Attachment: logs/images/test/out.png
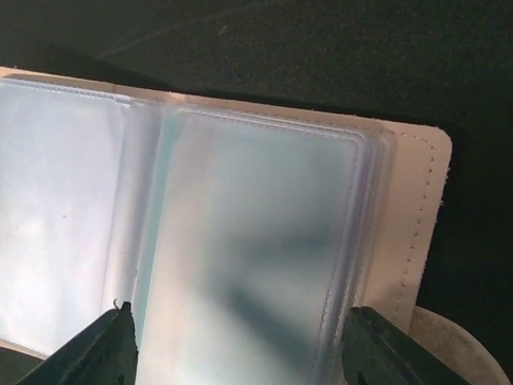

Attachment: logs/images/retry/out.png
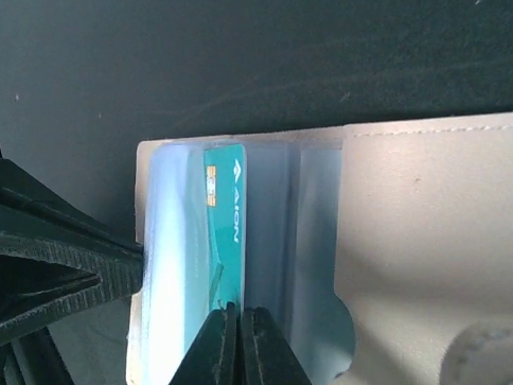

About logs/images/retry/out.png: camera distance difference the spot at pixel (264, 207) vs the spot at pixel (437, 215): 0.9 inches
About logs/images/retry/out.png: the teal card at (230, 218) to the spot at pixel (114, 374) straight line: 5.1 inches
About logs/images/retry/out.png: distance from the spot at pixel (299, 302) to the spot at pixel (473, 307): 1.7 inches
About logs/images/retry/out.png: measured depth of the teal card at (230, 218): 3.9 inches
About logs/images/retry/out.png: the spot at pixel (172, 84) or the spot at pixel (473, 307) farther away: The spot at pixel (172, 84)
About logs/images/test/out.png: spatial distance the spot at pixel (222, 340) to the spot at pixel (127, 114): 2.8 inches
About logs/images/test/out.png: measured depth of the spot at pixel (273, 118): 4.2 inches
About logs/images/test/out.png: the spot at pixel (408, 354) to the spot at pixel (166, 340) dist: 2.9 inches
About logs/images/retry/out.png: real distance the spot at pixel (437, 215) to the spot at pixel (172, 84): 4.6 inches
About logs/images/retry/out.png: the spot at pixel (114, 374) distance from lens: 7.3 inches
